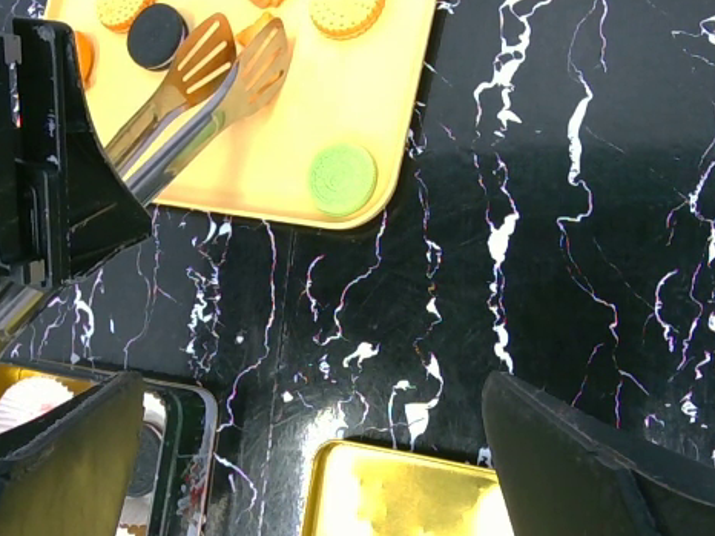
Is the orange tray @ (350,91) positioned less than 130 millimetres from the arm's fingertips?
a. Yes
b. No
b.
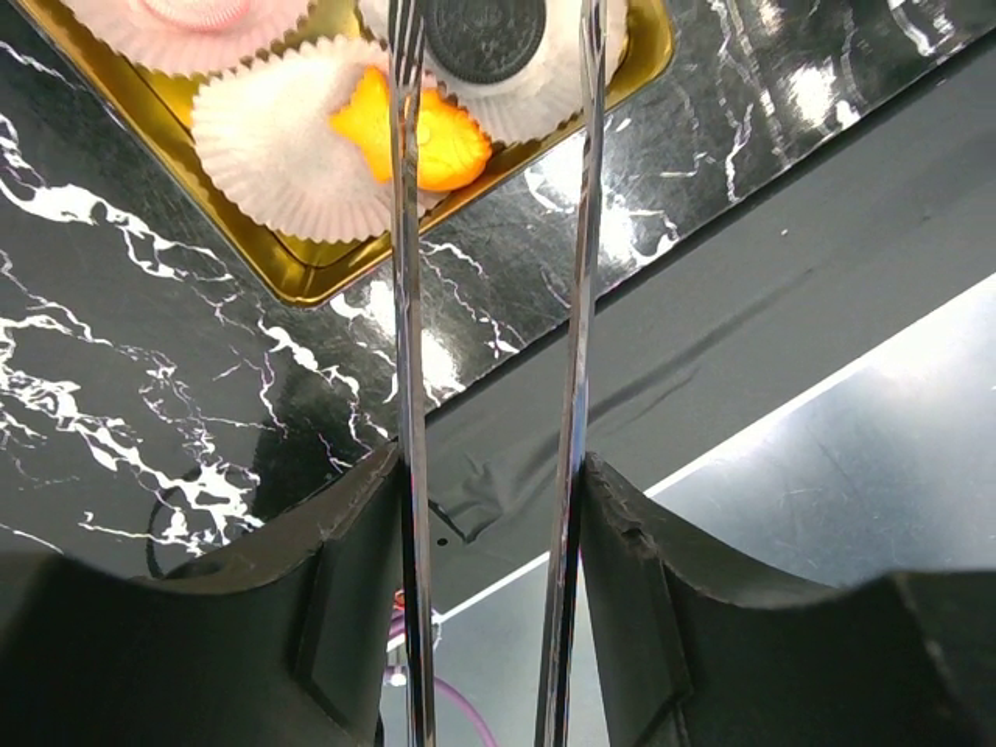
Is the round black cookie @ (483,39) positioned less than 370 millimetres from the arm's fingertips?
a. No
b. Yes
b.
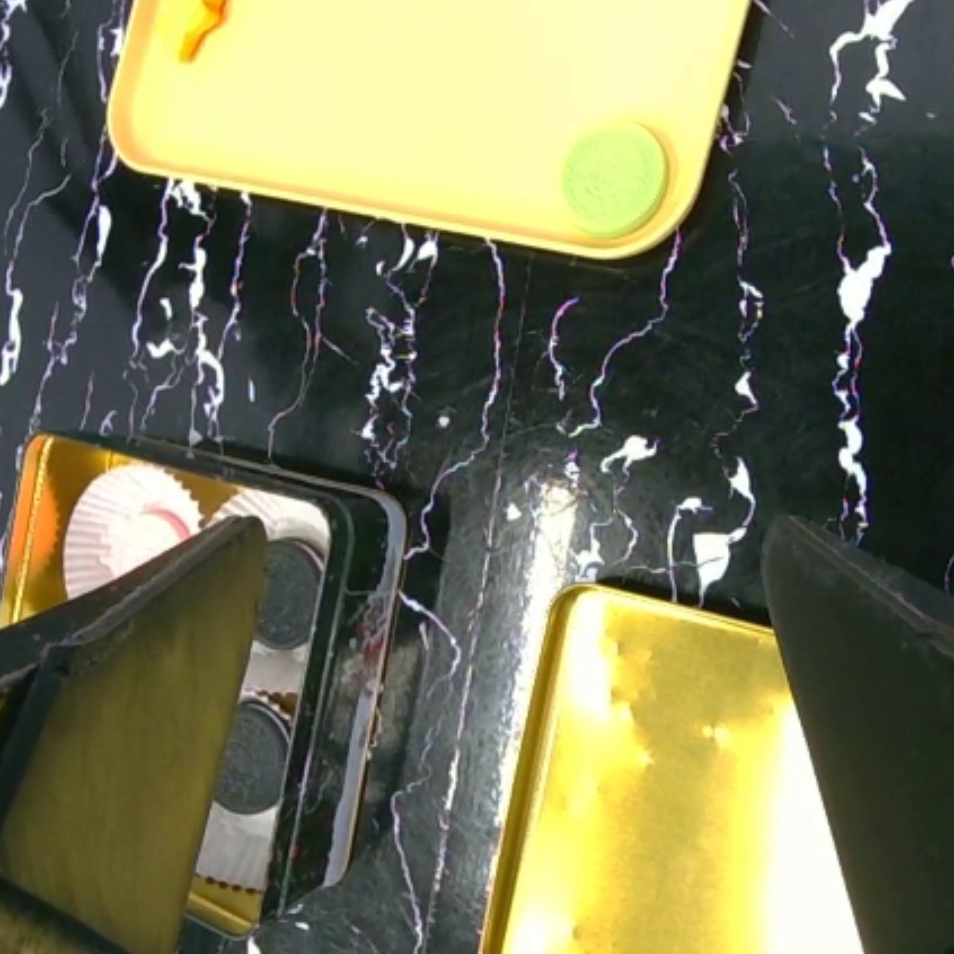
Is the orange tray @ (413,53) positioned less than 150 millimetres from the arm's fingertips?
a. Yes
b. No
b.
